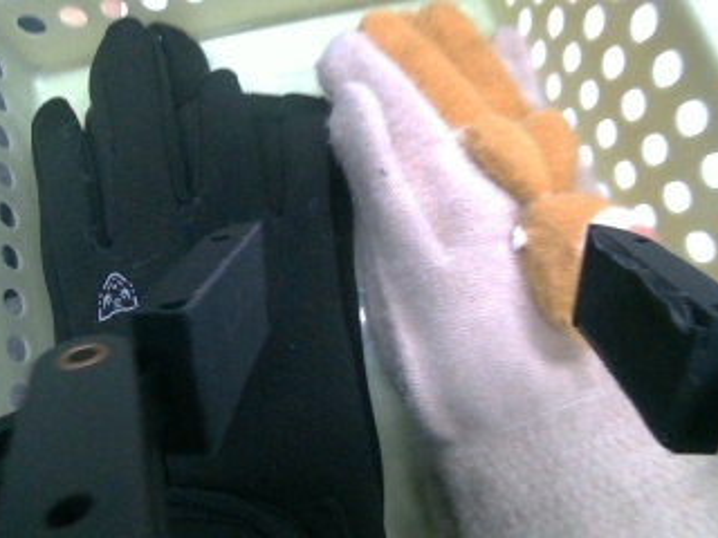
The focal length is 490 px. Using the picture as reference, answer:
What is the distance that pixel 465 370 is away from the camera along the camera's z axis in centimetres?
12.4

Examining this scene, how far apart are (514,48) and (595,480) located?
0.512 feet

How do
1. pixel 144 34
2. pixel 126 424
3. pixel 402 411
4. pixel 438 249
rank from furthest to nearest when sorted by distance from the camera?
1. pixel 144 34
2. pixel 402 411
3. pixel 438 249
4. pixel 126 424

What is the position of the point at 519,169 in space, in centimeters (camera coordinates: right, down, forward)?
(4.8, -3.0, 14.4)

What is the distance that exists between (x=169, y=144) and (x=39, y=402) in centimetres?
11.5

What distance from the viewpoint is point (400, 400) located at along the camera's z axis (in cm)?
15.8

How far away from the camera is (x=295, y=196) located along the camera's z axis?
0.155 metres

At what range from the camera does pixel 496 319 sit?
0.409 ft

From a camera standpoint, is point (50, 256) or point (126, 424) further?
point (50, 256)

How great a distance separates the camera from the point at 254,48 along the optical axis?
0.201 metres

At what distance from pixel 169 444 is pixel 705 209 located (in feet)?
0.442

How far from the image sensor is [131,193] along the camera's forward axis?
0.511 feet

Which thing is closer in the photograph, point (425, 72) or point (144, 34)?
point (425, 72)

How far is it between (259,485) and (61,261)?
9.4cm

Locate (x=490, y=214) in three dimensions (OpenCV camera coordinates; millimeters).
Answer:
(39, -16, 142)

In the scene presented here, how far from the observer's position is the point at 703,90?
116mm

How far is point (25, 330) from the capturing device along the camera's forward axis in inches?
6.27

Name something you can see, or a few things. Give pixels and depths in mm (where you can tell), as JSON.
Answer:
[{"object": "black glove", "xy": [196, 169], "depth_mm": 157}, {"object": "orange glove", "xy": [501, 124]}, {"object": "cream glove", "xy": [445, 303], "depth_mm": 130}]
